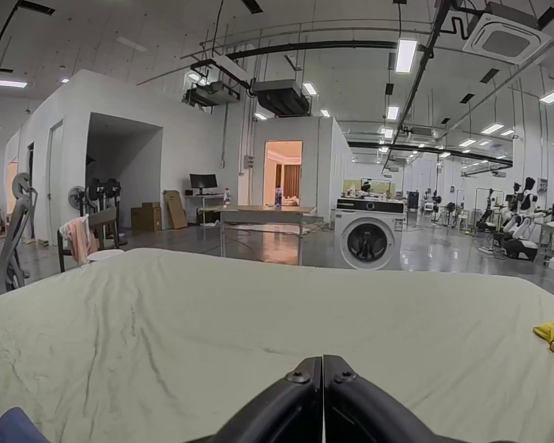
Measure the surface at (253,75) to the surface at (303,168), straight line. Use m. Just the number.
3.03

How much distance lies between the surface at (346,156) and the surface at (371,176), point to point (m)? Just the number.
1.06

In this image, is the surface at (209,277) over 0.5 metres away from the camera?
yep

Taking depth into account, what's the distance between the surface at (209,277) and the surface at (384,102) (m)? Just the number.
8.84

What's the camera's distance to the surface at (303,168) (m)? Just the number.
7.22

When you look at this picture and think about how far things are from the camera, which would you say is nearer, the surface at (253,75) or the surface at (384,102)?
surface at (253,75)

